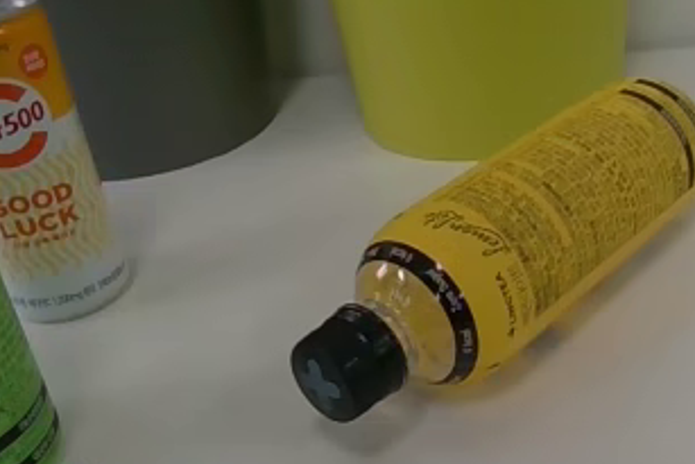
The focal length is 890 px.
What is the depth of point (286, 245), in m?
0.428
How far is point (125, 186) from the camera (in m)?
0.524
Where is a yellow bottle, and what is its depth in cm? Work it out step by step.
Position in the image: (474, 272)
Edge pixels: (446, 186), (555, 317)
Apparent span = sqrt((555 - 446)^2 + (317 - 186)^2) = 170 px
Actual span ≈ 5.9 cm
Depth = focal length * actual span / apparent span = 890 * 5.9 / 170 = 30.9 cm
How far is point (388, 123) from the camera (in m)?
0.504
